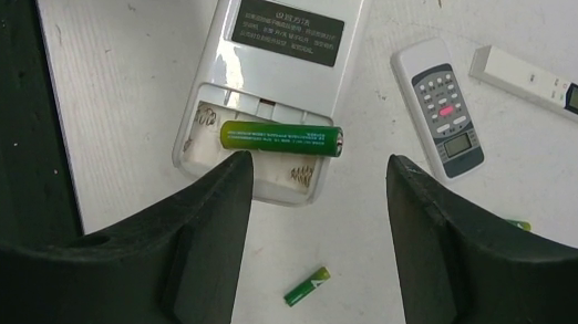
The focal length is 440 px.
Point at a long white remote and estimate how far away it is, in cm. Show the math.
Pixel: (423, 69)
Edges: (415, 45), (463, 173)
Apparent span = √((463 - 415)² + (173 - 45)²) = 137 px
Real span ≈ 12.8 cm
Depth = focal length × real span / apparent span = 440 × 12.8 / 137 = 41.1 cm
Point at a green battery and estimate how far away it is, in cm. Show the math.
Pixel: (320, 140)
Edges: (220, 134), (343, 142)
Apparent span = √((343 - 220)² + (142 - 134)²) = 123 px
Real span ≈ 4.3 cm
Depth = focal length × real span / apparent span = 440 × 4.3 / 123 = 15.4 cm
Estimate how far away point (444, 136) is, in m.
0.404
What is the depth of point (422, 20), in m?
0.419
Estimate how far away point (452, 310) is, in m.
0.074
